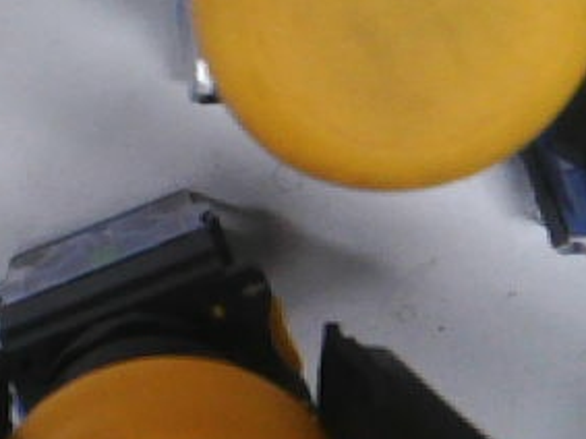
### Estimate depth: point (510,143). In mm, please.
100

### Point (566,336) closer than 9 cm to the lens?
no

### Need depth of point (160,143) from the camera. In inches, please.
6.6

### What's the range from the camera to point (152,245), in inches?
5.8

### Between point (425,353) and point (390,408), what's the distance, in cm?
8.4

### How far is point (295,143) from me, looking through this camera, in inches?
3.8

